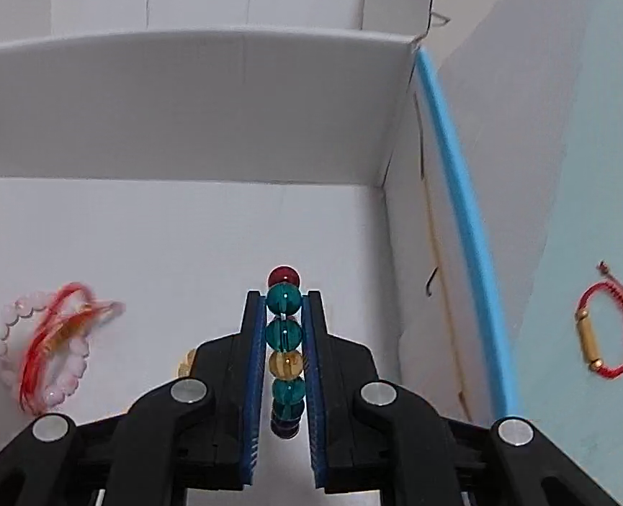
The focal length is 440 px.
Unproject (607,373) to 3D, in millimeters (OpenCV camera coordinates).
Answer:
(185, 81, 226)

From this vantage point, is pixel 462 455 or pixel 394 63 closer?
pixel 462 455

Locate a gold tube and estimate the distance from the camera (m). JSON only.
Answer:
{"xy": [588, 337], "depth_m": 0.240}

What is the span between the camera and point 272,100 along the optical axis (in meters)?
0.239

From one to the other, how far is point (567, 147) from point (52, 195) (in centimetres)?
42.8

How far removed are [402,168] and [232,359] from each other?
0.589 feet

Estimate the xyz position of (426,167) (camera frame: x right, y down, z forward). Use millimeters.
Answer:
(53, -38, 196)

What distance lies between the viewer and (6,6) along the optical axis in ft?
0.931

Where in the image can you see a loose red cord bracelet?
[60,333]

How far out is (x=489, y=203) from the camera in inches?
11.40

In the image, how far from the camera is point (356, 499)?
0.200 m

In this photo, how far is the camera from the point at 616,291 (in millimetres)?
260

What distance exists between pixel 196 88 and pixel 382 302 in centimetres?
16.1

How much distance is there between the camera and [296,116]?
9.82 inches

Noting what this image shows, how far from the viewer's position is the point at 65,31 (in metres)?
0.373

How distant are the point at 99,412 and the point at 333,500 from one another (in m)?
0.131

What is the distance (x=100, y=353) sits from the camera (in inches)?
9.00

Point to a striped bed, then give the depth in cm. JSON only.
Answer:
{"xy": [601, 89], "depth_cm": 42.2}

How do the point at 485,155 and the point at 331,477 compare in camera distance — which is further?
the point at 485,155

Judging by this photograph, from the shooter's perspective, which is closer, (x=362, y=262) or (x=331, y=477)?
(x=331, y=477)
